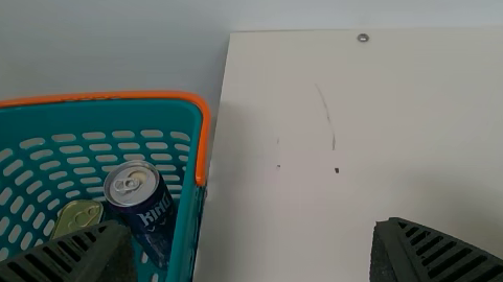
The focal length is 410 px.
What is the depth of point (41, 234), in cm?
49.6
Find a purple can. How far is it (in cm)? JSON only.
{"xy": [137, 194], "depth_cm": 38.8}
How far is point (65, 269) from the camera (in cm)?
9.7
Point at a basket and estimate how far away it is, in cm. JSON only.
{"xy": [23, 158], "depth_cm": 46.2}
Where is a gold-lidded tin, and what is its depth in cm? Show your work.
Pixel: (82, 213)
Opposite edges: (55, 222), (102, 206)
Span in the image = √((102 - 55)² + (222 - 206)²) = 50 px
True span ≈ 6.1 cm
Distance from the camera = focal length × true span / span in the image = 410 × 6.1 / 50 = 50.0 cm
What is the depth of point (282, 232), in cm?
37.3
